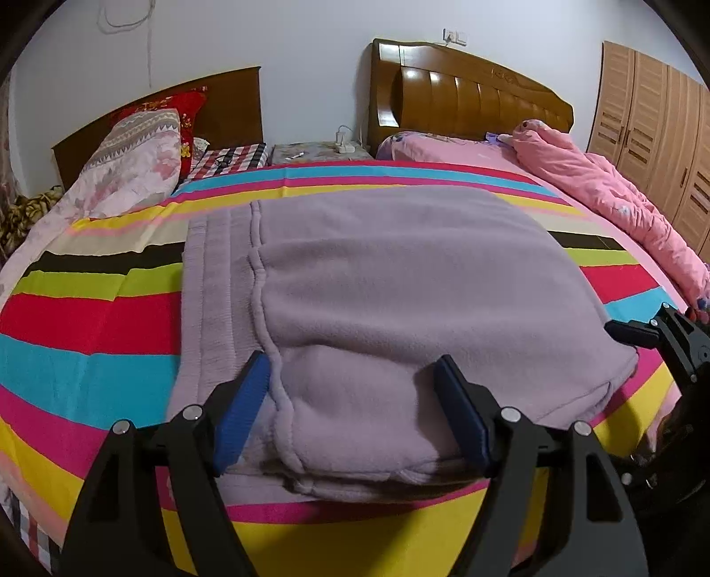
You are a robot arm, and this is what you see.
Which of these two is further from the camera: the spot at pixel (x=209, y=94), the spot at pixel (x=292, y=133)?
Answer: The spot at pixel (x=292, y=133)
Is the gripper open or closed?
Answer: Open
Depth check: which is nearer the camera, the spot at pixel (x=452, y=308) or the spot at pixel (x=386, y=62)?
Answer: The spot at pixel (x=452, y=308)
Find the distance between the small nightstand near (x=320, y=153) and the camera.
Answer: Around 121.9cm
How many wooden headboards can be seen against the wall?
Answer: Two
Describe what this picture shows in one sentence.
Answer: A black gripper with blue pads is over a folded lilac garment lying on a brightly striped cloth, with wooden headboards and a wardrobe in the background.
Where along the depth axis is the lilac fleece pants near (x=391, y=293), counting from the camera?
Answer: Around 14.4cm
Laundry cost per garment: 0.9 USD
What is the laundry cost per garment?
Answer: 0.9 USD
